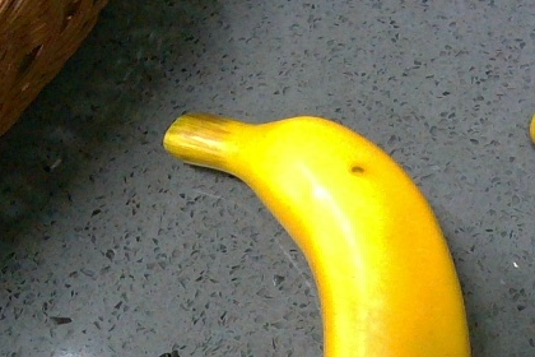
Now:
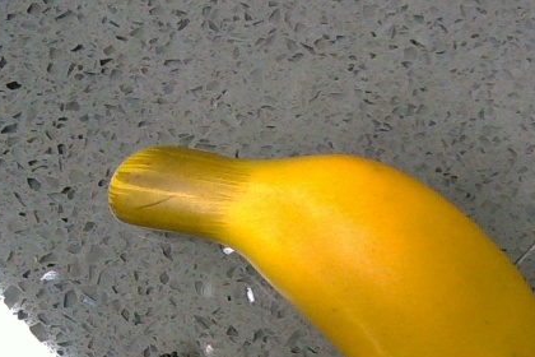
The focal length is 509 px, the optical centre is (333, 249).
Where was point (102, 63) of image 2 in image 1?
[487, 73]
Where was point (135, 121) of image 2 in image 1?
[516, 100]
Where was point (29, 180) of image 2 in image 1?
[471, 140]
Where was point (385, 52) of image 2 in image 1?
out of view
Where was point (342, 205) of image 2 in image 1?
out of view
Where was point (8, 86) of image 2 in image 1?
[442, 94]
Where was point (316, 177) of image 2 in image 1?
out of view
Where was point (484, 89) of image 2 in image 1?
out of view
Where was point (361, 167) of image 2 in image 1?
out of view
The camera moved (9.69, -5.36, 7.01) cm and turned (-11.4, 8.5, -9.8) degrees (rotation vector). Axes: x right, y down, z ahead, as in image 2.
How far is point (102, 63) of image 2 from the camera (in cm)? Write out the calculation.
Same point in image 1: (487, 73)
Lens distortion: small
Corrected for the turn = (487, 73) rotated by (11.4, -8.5, 9.8) degrees = (455, -15)
Shift in x = 455 - 102 = 353 px
Pixels from centre = 455 - 333 = 122 px
Depth = (focal length * move right - pixels from centre * move ahead) / shift = (509 * 9.69 - 122 * 7.01) / 353 = (4932.21 - 855.22) / 353 = 4076.99 / 353 = 11.5 cm
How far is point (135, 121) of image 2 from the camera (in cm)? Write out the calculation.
Same point in image 1: (516, 100)
Lens distortion: small
Corrected for the turn = (516, 100) rotated by (11.4, -8.5, 9.8) degrees = (477, 21)
Shift in x = 477 - 135 = 342 px
Pixels from centre = 477 - 333 = 144 px
Depth = (focal length * move right - pixels from centre * move ahead) / shift = (509 * 9.69 - 144 * 7.01) / 342 = (4932.21 - 1009.44) / 342 = 3922.77 / 342 = 11.5 cm
